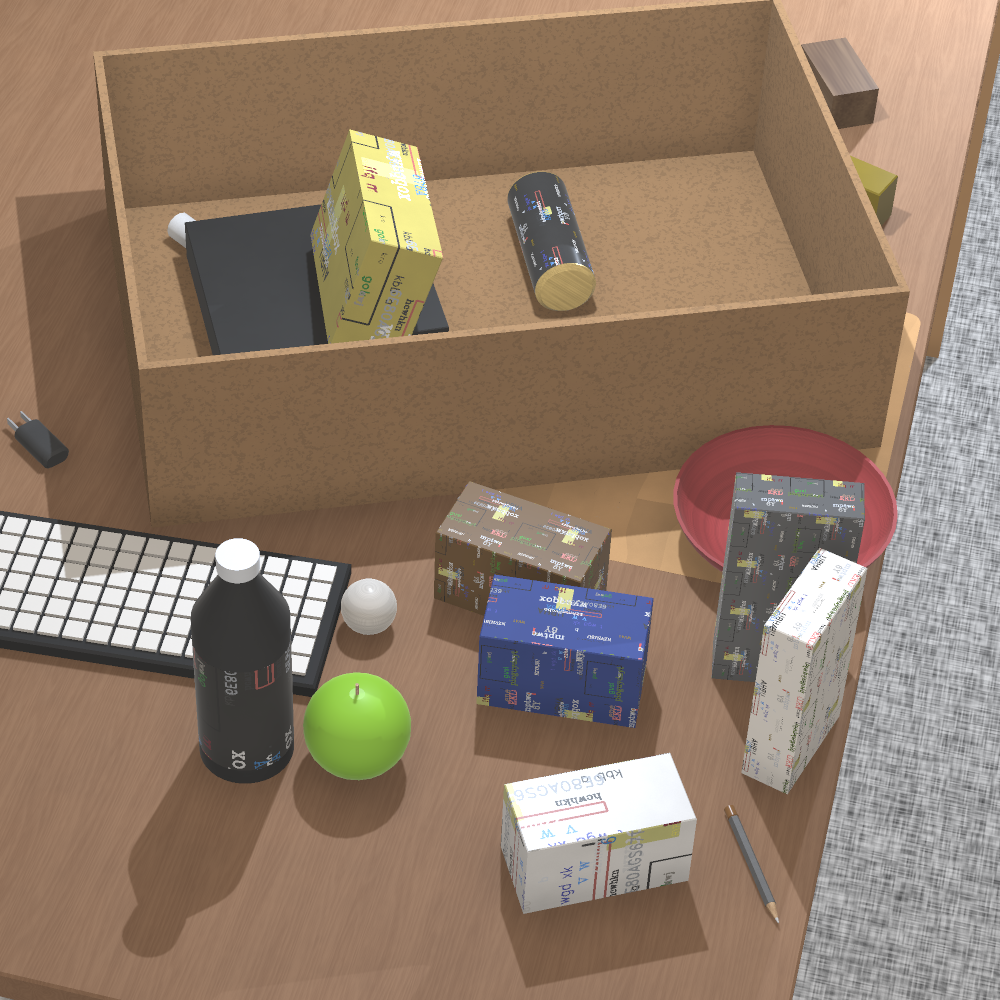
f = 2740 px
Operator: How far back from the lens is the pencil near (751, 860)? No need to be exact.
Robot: It's 1.9 m away.
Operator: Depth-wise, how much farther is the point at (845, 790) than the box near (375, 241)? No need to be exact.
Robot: By about 0.7 m.
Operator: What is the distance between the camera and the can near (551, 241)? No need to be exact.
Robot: Around 2.3 m.
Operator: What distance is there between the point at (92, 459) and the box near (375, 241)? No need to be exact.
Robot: About 0.3 m, straight-line.
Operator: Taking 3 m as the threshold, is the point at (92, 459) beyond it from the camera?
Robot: No
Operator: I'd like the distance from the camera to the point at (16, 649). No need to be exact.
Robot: The point at (16, 649) sits about 2.1 m away.
